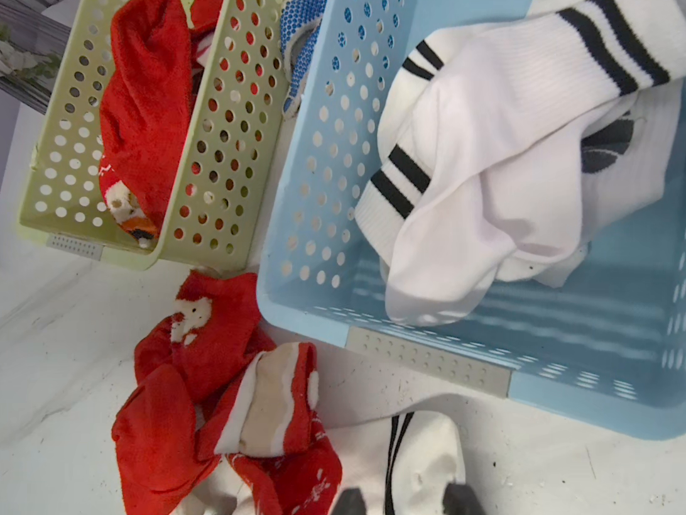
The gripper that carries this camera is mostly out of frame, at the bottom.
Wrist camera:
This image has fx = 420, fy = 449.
(1) How big is the sideways gap from the hand to the blue basket located at column 609, row 404, and which way? I need it in cm. Format: JSON Count right as positive.
Solution: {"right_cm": 7.4}
(2) What advance is still needed to bring the fingertips level with the blue basket located at column 609, row 404? I need it in cm. Format: JSON
Solution: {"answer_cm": 5.5}
(3) Which gripper-frame move puts the fingers right at the green basket located at column 249, row 95? I need it in cm. Format: JSON Use signs: + is right and up and forward.
Solution: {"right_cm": -12.1, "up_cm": 5.3, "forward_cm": 28.7}
